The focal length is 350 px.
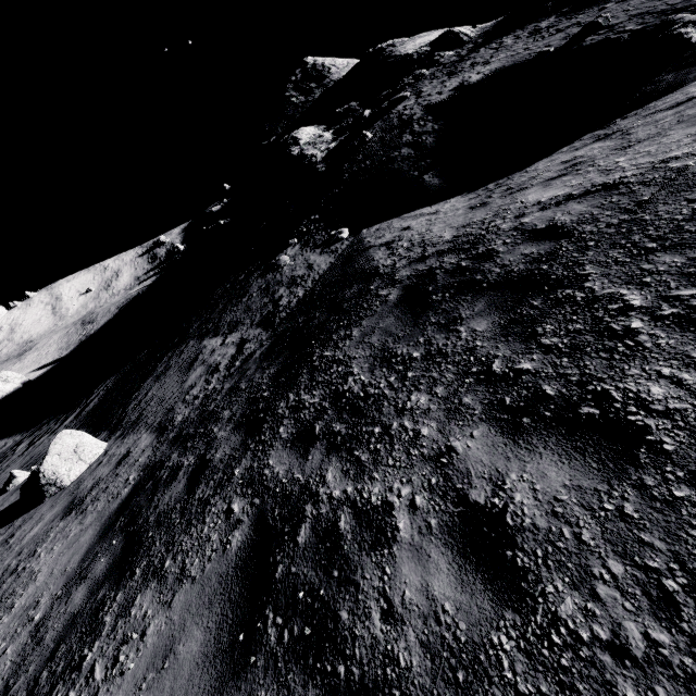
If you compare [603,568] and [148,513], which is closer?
[603,568]

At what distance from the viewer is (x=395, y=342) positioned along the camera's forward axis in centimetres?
467

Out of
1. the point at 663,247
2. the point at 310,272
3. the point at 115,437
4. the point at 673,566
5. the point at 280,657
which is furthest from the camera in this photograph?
the point at 310,272

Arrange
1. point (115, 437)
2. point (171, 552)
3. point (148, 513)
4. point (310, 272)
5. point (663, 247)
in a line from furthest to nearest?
point (310, 272), point (115, 437), point (148, 513), point (171, 552), point (663, 247)

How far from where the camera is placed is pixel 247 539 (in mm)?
3312

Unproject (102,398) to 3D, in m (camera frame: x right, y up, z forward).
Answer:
(-11.46, -2.36, 16.27)

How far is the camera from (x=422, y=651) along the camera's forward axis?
1926 millimetres

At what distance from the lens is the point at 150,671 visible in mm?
2752

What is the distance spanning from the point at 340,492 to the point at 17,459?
19991 mm

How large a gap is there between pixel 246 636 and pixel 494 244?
18.1 ft

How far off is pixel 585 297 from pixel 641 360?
1020mm

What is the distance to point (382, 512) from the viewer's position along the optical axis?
8.98 ft

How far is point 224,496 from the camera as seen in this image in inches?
159

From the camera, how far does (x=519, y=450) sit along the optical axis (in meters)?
2.51

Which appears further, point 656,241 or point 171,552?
point 171,552

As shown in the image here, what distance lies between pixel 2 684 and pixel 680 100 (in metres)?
13.6

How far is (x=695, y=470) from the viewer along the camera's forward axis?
188 cm

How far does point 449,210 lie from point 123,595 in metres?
10.1

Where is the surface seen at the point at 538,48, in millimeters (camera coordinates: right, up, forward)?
(8419, 13217, 15352)

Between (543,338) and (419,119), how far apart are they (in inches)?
735

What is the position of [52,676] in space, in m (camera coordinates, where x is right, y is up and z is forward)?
(-2.82, -3.14, 3.32)

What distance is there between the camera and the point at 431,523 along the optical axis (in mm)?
2455

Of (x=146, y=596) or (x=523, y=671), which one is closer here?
(x=523, y=671)
